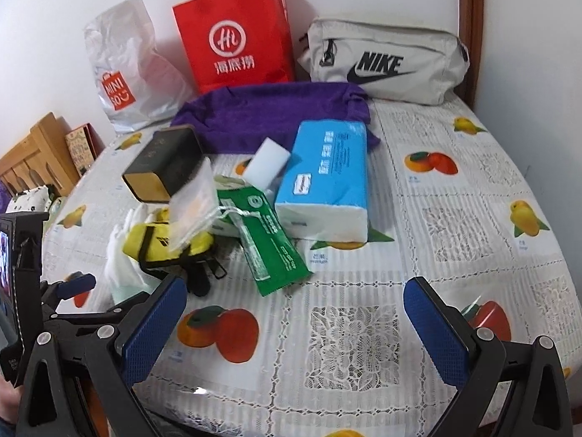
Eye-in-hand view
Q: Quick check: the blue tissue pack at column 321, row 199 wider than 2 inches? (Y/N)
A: Y.
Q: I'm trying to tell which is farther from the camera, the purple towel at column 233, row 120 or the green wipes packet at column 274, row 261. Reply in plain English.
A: Looks like the purple towel.
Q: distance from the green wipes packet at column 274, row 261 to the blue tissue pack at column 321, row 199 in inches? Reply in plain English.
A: They're about 2.8 inches apart.
